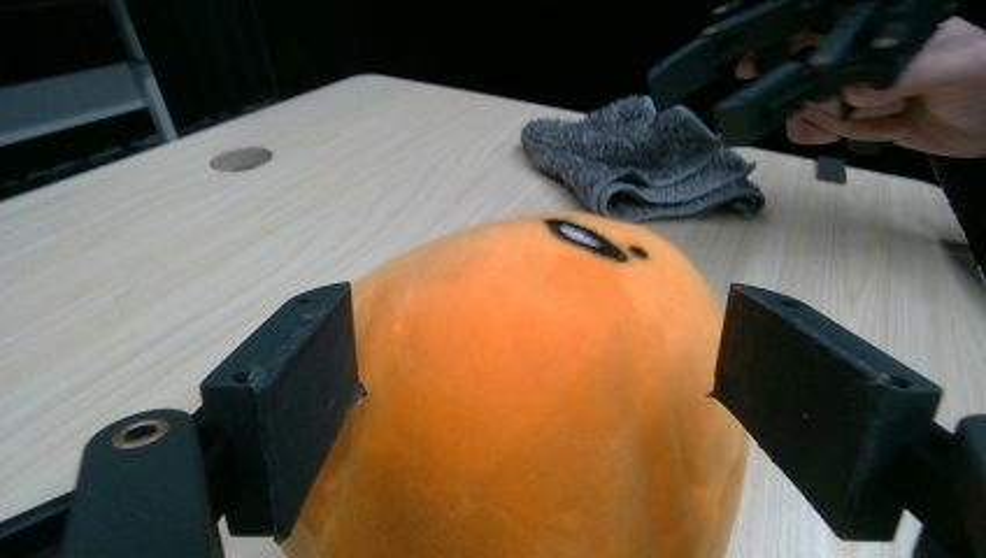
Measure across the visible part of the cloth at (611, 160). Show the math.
True size ≈ 14.8 cm
Edge pixels: (532, 166), (734, 152)
Size in the image = √((734 - 532)² + (166 - 152)²) = 202 px
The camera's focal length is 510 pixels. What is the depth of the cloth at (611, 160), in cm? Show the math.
Depth = focal length · true size / size in the image = 510 · 14.8 / 202 = 37.4 cm
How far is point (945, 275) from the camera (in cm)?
30.3
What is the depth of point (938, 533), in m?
0.06
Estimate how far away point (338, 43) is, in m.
1.31
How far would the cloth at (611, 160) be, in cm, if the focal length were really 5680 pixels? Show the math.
Depth = focal length · true size / size in the image = 5680 · 14.8 / 202 = 416.2 cm
